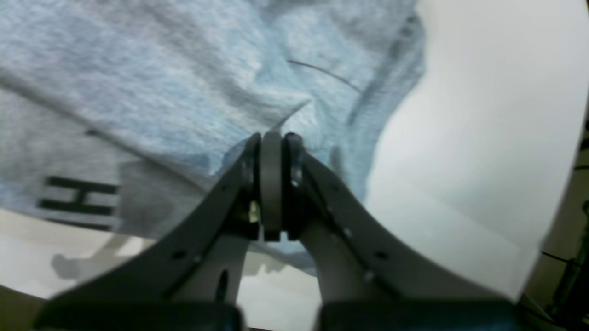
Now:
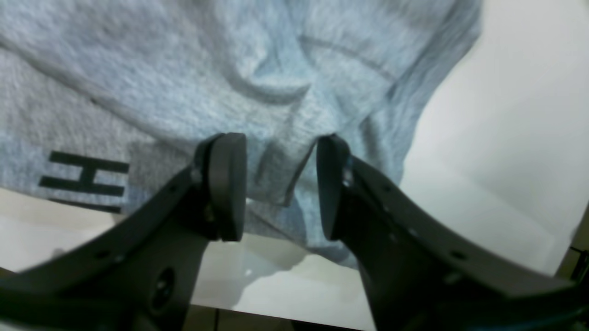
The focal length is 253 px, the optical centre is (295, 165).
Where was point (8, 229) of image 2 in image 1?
[7, 247]
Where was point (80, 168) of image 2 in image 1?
[74, 191]
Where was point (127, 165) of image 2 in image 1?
[117, 188]
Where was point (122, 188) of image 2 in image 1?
[112, 208]
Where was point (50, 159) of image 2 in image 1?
[47, 183]
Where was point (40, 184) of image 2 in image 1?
[38, 205]
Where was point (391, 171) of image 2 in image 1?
[354, 190]
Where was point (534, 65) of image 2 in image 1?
[483, 95]
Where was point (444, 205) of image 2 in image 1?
[410, 221]
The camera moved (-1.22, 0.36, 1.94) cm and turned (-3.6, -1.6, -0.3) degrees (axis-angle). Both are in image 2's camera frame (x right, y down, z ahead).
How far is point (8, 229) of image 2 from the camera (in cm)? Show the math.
Same point in image 1: (7, 247)
Lens distortion: too large to triangulate
Depth by eye ≈ 11.9 cm
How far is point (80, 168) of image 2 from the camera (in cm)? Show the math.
Same point in image 1: (74, 191)
Lens distortion: small
Without the rotation = (74, 191) rotated by (3.6, 1.6, 0.3) degrees = (87, 173)
Parallax in x = 87 - 80 = 7 px, too small to triangulate
Depth by eye ≈ 12.5 cm
